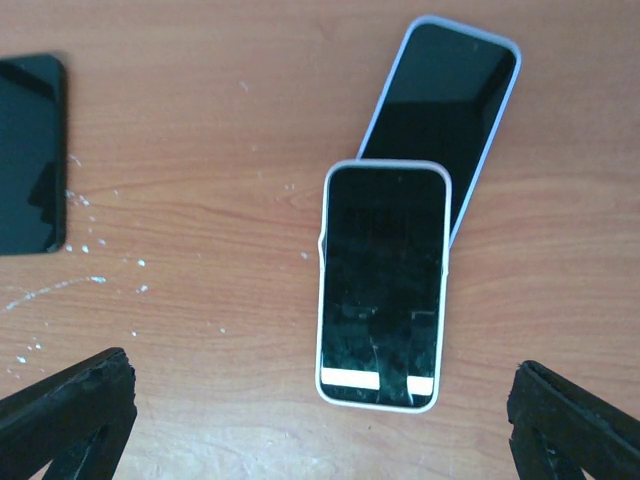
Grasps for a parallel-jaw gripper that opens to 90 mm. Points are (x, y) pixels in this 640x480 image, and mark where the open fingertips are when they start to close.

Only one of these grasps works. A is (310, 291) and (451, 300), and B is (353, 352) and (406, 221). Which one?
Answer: A

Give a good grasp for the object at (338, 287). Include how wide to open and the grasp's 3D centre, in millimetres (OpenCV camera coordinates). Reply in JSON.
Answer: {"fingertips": [[310, 281], [452, 290]], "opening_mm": 90, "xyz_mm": [39, 31, 251]}

